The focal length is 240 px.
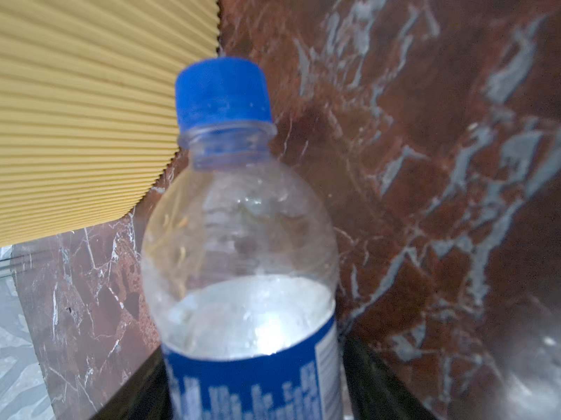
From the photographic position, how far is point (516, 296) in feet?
0.24

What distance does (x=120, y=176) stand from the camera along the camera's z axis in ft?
0.39

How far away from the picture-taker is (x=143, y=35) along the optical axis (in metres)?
0.08

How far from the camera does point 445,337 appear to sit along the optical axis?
0.269 ft

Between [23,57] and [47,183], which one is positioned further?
[47,183]

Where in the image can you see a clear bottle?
[242,236]

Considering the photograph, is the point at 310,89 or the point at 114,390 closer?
the point at 310,89

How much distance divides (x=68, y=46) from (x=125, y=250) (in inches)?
6.14

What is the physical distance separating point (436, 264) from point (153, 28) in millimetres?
124

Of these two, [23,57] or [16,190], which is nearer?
[23,57]

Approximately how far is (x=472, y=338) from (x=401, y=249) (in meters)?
0.03

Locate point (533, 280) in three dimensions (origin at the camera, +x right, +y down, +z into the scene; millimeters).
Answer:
(68, 18, 70)

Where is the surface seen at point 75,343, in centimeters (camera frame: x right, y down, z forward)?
(-26.9, 16.4, 28.6)

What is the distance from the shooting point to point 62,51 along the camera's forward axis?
2.54 inches

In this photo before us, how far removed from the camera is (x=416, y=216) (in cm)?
8.2

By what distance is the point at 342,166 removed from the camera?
0.09 metres

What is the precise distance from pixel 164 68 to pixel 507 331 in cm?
14.3

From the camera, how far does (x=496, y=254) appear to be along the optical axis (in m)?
0.07
